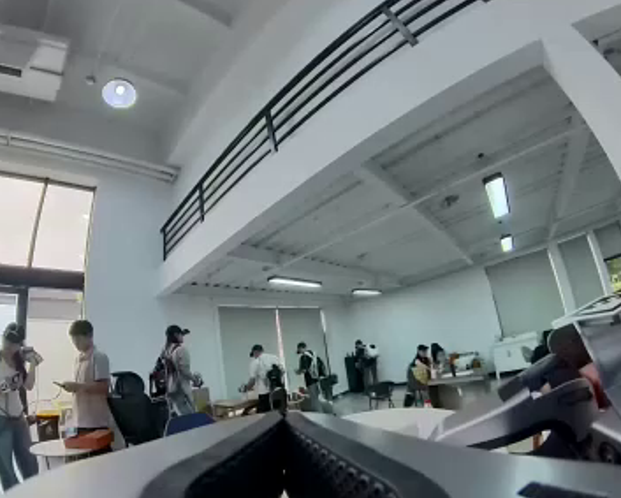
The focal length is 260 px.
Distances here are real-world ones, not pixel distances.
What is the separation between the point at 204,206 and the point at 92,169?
8.275 feet

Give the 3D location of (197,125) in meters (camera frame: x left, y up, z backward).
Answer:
(1.713, 1.984, -3.828)

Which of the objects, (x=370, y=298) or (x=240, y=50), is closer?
(x=240, y=50)

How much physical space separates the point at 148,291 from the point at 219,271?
125.5 centimetres

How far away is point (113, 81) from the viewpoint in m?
2.841

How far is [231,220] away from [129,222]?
9.014 ft

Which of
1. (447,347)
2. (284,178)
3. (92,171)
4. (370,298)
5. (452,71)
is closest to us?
(452,71)

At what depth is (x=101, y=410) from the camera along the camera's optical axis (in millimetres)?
1365

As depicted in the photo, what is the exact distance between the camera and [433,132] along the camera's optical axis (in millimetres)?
2027

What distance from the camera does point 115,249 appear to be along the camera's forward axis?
369.2cm

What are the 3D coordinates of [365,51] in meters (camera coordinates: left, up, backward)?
(-0.471, 1.623, -1.971)

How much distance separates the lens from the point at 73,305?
3097mm

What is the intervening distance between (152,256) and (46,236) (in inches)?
71.26

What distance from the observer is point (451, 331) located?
5.689m

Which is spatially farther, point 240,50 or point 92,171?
point 92,171

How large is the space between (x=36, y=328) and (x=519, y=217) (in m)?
7.760

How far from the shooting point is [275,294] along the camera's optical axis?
5951mm

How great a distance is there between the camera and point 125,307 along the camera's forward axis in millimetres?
3506

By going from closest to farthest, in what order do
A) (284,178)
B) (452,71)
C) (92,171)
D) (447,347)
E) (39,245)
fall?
(452,71)
(284,178)
(39,245)
(92,171)
(447,347)

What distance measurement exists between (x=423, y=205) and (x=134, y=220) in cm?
450.9

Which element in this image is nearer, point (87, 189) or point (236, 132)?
point (236, 132)

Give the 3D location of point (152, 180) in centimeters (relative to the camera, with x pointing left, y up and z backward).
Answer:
(300.8, 140.7, -459.0)

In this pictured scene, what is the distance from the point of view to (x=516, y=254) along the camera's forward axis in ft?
17.897
